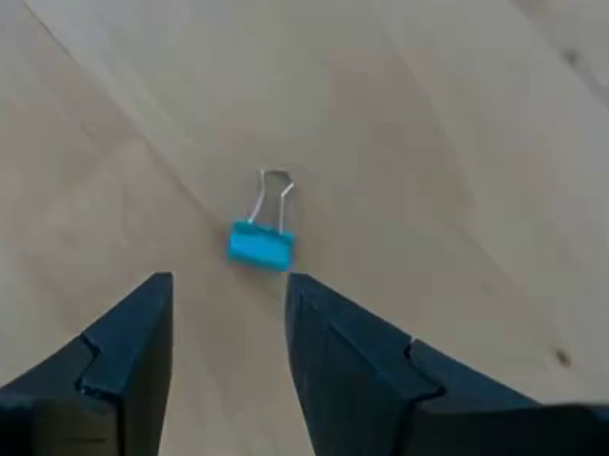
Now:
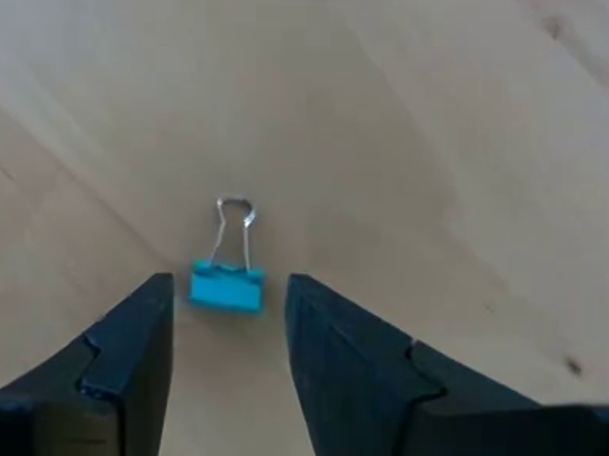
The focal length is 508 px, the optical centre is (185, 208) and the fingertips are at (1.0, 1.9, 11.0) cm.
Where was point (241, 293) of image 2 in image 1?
[274, 252]
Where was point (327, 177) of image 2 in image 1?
[358, 160]
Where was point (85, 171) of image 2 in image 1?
[153, 136]
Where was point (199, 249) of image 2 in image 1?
[242, 210]
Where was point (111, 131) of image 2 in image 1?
[178, 105]
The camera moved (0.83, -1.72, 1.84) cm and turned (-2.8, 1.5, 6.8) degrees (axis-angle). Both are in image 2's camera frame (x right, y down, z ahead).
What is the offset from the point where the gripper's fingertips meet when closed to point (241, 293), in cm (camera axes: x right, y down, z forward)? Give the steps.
Same point in image 1: (274, 252)
Lens distortion: small
Without the rotation = (274, 252) rotated by (2.8, -1.5, -6.8) degrees = (263, 217)
Disparity in y = 217 - 293 = -76 px
Pixels from centre = 217 - 208 = 9 px
Depth = (focal length * move down - pixels from centre * move ahead) / disparity = (508 * (-1.72) - 9 * 1.84) / (-76) = (-873.76 - 16.56) / (-76) = -890.32 / (-76) = 11.7 cm
Right of the camera = (x - centre x) * depth / focal length = (241 - 185) * 11.7 / 508 = 1.3 cm
Down from the camera = (y - centre y) * depth / focal length = (293 - 208) * 11.7 / 508 = 2.0 cm
Offset = (right, down, depth) - fingertips = (1.3, 2.0, 11.7) - (1.0, 1.9, 11.0) = (0.3, 0.1, 0.7) cm
Would closing now pinch that exact spot? maybe
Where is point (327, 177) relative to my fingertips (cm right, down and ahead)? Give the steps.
Same point in image 1: (358, 160)
Lens distortion: small
Without the rotation = (358, 160) rotated by (2.8, -1.5, -6.8) degrees = (336, 116)
Disparity in y = 116 - 177 = -61 px
Pixels from centre = 116 - 208 = -92 px
Depth = (focal length * move down - pixels from centre * move ahead) / disparity = (508 * (-1.72) - (-92) * 1.84) / (-61) = (-873.76 - (-169.28)) / (-61) = -704.48 / (-61) = 11.5 cm
Right of the camera = (x - centre x) * depth / focal length = (327 - 185) * 11.5 / 508 = 3.2 cm
Down from the camera = (y - centre y) * depth / focal length = (177 - 208) * 11.5 / 508 = -0.7 cm
Offset = (right, down, depth) - fingertips = (3.2, -0.7, 11.5) - (1.0, 1.9, 11.0) = (2.2, -2.6, 0.5) cm
Would closing now pinch that exact spot? no
